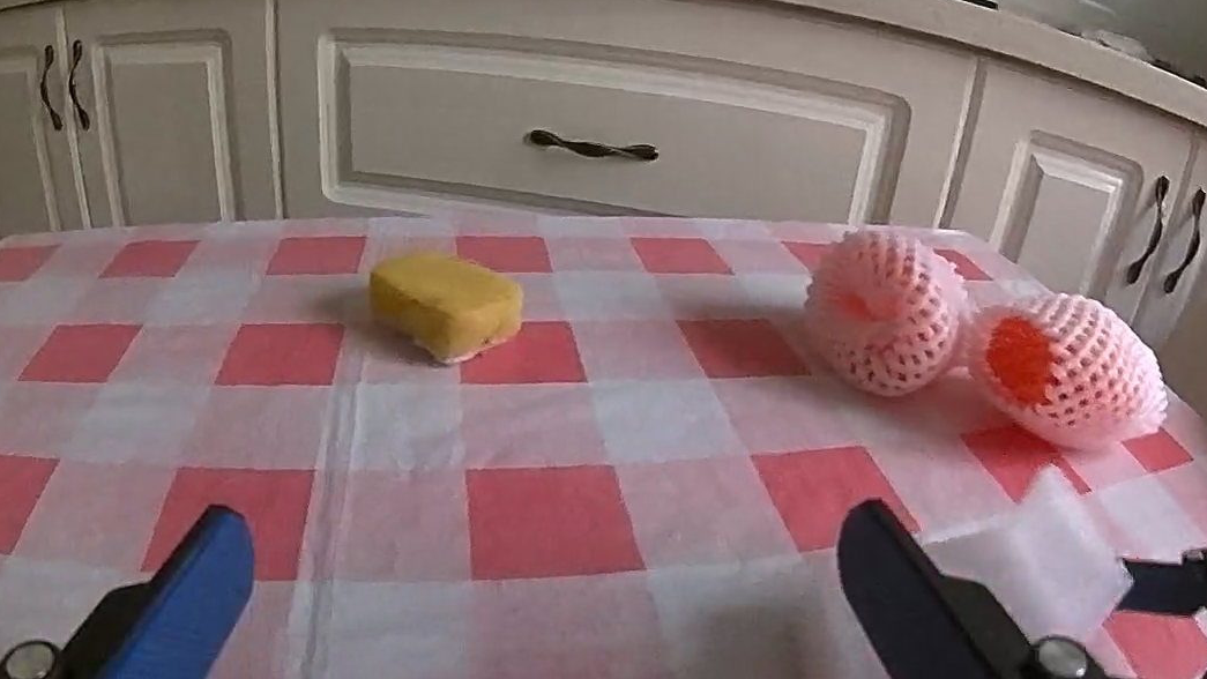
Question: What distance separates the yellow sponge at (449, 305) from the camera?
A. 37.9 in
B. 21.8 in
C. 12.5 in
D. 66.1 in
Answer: C.

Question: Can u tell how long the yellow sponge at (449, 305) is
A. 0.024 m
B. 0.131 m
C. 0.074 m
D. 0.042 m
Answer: C.

